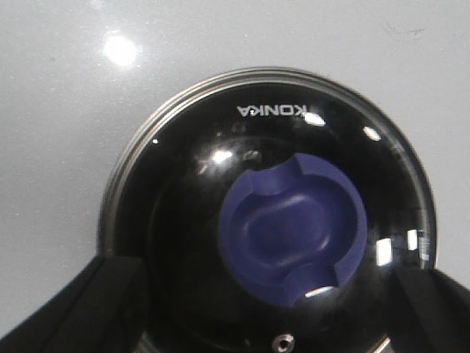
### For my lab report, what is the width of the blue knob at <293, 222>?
6.1 cm wide.

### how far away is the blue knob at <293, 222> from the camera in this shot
Estimated at 17.7 cm.

